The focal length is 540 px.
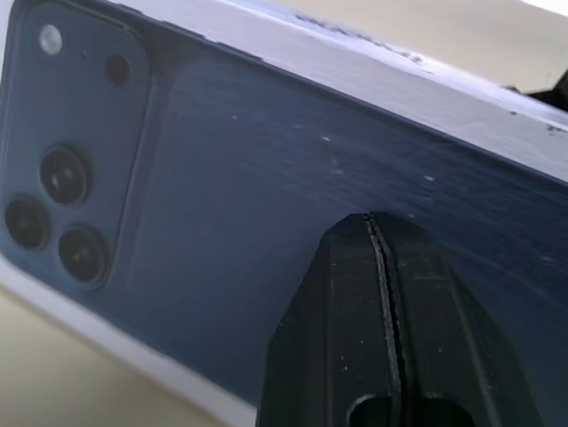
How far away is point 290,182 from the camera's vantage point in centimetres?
11.0

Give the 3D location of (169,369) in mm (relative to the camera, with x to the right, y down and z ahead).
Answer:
(-28, 38, 134)

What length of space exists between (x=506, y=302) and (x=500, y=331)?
0.111ft

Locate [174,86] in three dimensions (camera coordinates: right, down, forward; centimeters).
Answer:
(-2.3, -2.7, 11.2)

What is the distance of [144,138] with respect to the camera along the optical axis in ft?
0.381

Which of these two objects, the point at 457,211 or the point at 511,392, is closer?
the point at 511,392

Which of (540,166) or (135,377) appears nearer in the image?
(540,166)

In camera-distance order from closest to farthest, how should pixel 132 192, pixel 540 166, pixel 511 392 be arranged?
pixel 511 392 → pixel 540 166 → pixel 132 192

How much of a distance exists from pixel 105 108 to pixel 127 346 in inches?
2.36

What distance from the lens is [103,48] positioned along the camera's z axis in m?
0.114

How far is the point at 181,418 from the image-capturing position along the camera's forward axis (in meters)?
0.133

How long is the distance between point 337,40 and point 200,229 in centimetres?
5.0

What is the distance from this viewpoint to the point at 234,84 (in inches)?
4.19

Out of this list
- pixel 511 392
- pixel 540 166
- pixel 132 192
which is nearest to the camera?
pixel 511 392

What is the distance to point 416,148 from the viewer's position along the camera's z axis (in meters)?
0.095

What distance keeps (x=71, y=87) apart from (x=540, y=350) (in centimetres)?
11.2

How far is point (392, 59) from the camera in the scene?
93 millimetres

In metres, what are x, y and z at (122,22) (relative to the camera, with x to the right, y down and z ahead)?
(-0.033, -0.040, 0.111)

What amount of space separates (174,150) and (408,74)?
0.172 ft

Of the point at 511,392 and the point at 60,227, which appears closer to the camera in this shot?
the point at 511,392

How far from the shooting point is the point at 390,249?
81mm

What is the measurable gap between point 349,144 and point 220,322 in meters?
0.049

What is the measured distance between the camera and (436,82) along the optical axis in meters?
0.090
